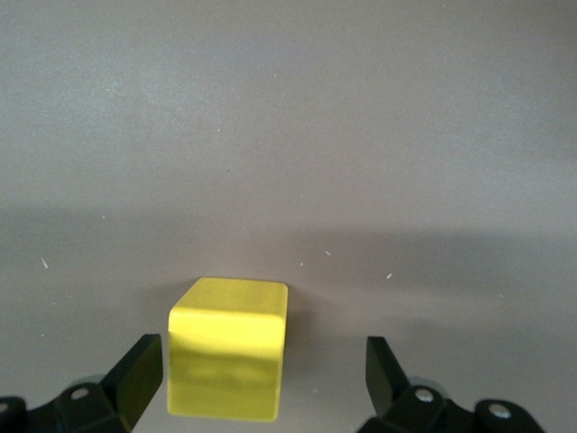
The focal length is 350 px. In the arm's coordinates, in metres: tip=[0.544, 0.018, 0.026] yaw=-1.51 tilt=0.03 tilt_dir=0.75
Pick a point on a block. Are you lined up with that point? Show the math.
Block: pixel (227, 362)
Spot straight below the gripper: (267, 345)
Gap right in the picture ≈ -0.015 m
Gap up in the picture ≈ 0.000 m
Picture right, in the arm's axes = (cos(yaw), sin(yaw)) = (cos(-1.51), sin(-1.51)) = (0.061, -0.998)
Picture up, in the arm's axes = (-sin(yaw), cos(yaw)) = (0.998, 0.061)
Move = gap right × picture right + gap up × picture up = -0.015 × (0.061, -0.998) + 0.000 × (0.998, 0.061) = (-0.001, 0.015) m
Goal = tip + move = (0.544, 0.018) + (-0.001, 0.015) = (0.543, 0.033) m
Length of the move = √((-0.001)² + 0.015²) = 0.015 m
Lined up (within 0.02 m)? 0.015 < 0.02, so yes
